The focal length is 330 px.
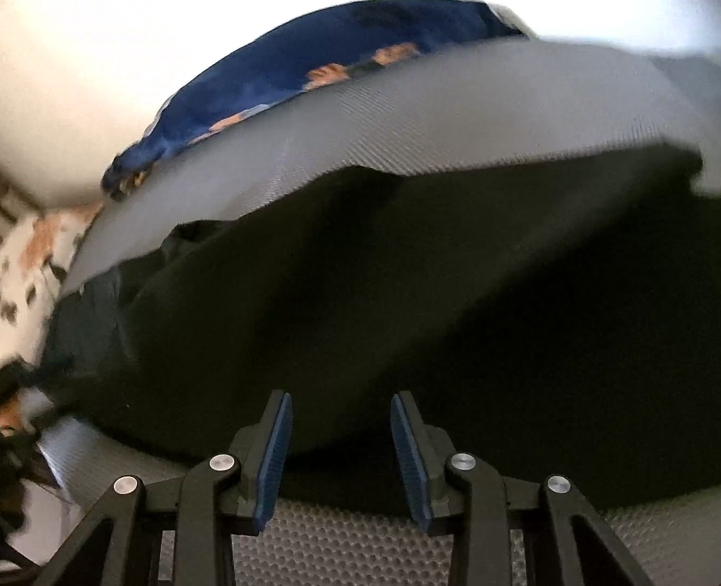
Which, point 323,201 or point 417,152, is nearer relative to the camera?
point 323,201

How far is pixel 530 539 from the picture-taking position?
60mm

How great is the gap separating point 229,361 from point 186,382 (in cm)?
4.3

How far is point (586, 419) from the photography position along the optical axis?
0.404ft

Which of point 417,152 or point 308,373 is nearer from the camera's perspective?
point 308,373

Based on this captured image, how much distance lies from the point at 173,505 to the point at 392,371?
0.123m

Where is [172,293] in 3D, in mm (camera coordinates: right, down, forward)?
(-154, -2, 240)

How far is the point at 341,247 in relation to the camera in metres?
0.211

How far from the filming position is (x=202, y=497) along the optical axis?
0.192 ft

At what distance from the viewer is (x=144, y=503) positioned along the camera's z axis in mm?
56

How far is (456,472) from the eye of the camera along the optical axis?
0.072 metres

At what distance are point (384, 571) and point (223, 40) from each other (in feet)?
2.238

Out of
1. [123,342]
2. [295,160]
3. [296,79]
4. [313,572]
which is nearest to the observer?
[313,572]

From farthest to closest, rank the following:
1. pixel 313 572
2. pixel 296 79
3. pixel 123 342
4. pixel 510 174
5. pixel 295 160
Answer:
pixel 296 79, pixel 295 160, pixel 123 342, pixel 510 174, pixel 313 572

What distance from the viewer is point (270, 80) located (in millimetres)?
393

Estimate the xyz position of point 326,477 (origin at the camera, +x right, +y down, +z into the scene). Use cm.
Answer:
(-1.7, 9.8, 15.7)

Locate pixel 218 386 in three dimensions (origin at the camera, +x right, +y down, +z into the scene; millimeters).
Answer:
(-95, 62, 199)

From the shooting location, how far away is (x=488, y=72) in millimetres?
299

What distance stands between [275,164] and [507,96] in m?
0.261

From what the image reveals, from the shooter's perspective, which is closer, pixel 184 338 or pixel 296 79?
pixel 184 338

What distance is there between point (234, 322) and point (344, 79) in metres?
0.374

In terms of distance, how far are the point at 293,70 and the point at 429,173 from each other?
0.307 m

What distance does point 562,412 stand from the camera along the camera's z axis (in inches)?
5.10
